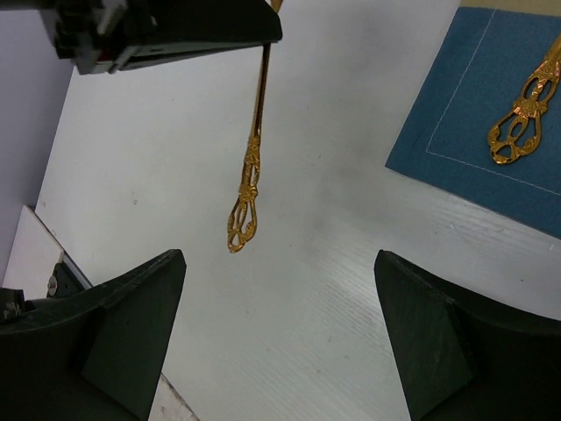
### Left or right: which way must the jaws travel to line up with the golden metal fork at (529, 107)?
Right.

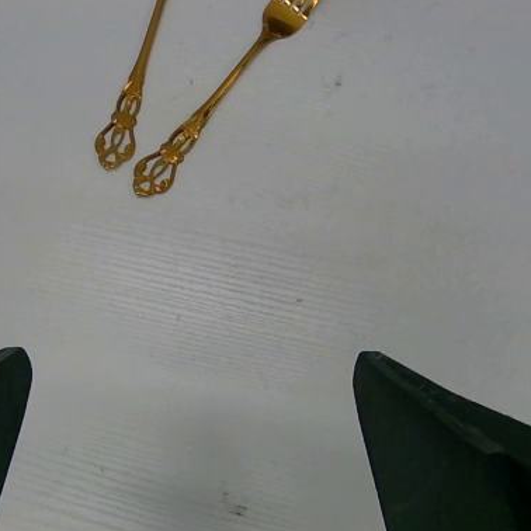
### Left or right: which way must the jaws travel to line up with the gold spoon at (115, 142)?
Left.

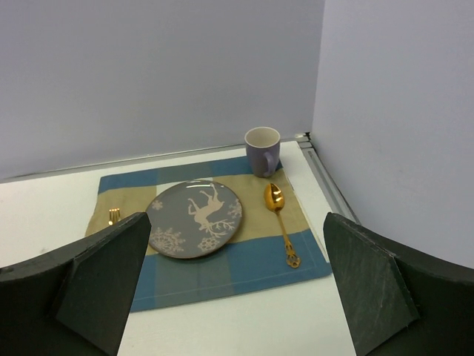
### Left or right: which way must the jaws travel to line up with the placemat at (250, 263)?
Right.

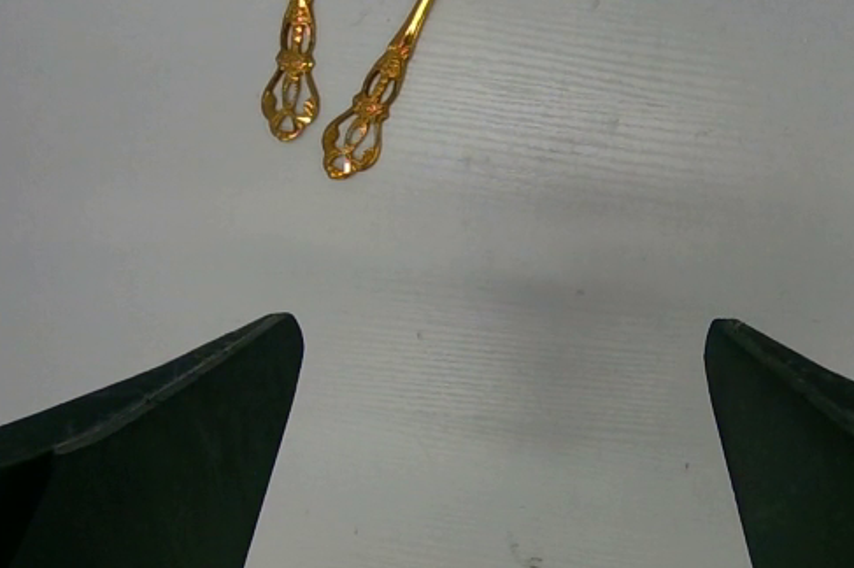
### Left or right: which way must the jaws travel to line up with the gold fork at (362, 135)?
Left.

